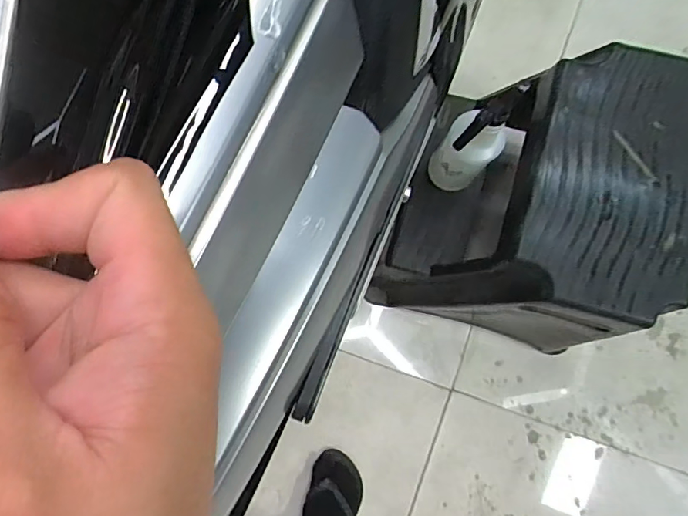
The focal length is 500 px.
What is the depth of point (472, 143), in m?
0.72
